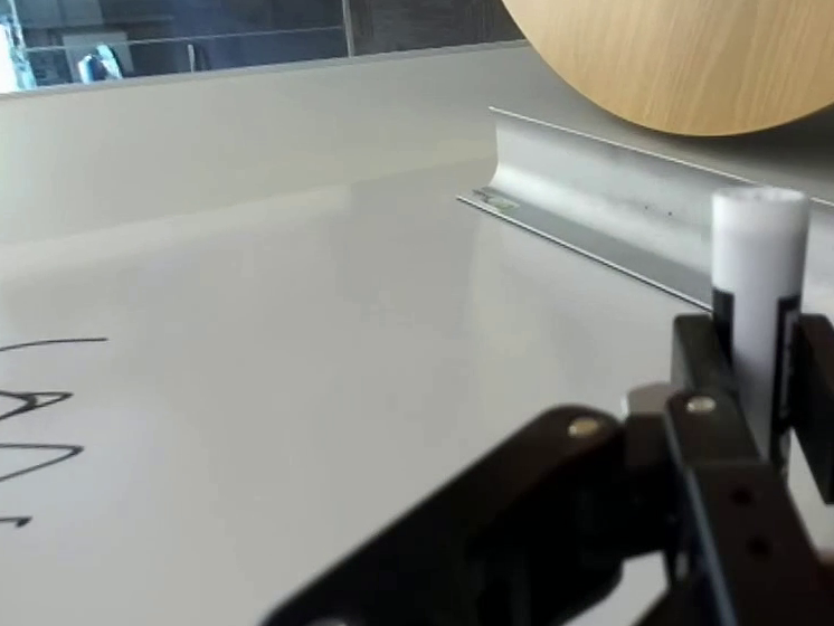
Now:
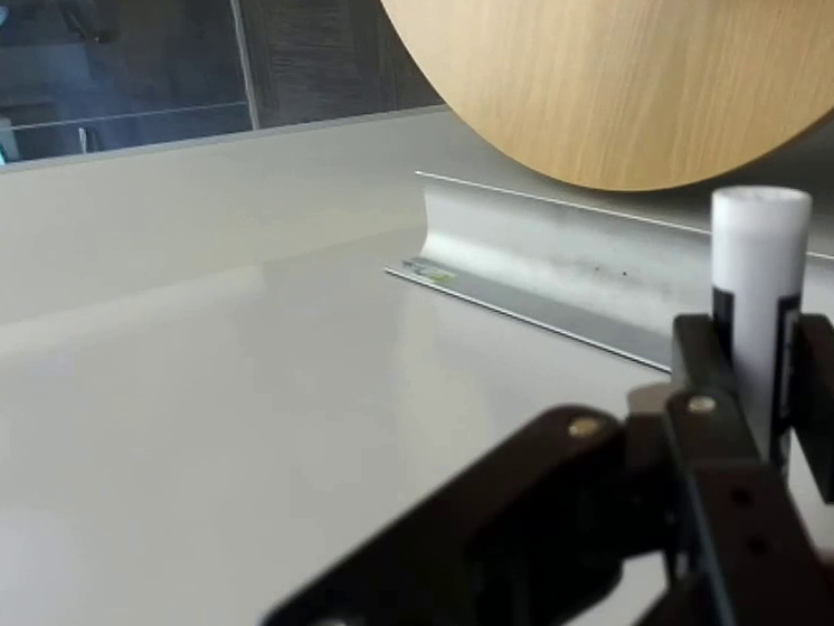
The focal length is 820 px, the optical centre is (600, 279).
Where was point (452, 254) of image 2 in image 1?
[518, 186]
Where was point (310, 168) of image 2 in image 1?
[396, 96]
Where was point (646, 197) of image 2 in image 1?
[709, 142]
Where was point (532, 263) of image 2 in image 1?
[588, 199]
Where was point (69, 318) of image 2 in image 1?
[181, 221]
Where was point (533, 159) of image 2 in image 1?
[605, 99]
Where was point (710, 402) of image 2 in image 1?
on the gripper
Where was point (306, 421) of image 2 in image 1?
[377, 325]
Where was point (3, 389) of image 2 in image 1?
[127, 278]
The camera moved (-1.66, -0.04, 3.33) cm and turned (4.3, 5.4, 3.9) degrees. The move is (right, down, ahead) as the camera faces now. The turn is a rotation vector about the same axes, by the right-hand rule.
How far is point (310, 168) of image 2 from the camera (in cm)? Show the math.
Same point in image 1: (396, 96)
Lens distortion: small
Without the rotation = (396, 96) rotated by (-4.3, -5.4, -3.9) degrees = (305, 172)
Shift in x = 305 - 310 = -5 px, too small to triangulate
Depth by eye: about 85.3 cm
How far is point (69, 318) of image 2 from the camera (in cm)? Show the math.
Same point in image 1: (181, 221)
Lens distortion: small
Without the rotation = (181, 221) rotated by (-4.3, -5.4, -3.9) degrees = (78, 314)
Shift in x = 78 - 69 = 9 px, too small to triangulate
Depth by eye: about 44.1 cm
